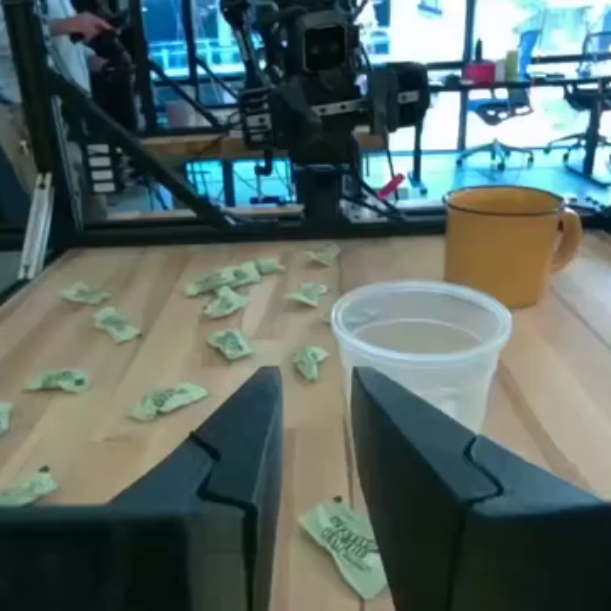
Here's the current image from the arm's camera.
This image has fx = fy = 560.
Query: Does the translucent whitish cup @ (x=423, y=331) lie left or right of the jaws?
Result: right
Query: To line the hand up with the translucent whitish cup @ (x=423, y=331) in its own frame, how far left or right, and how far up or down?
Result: right: 9.2 cm; down: 9.9 cm
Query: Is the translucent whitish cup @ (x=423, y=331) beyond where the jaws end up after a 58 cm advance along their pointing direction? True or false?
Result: false
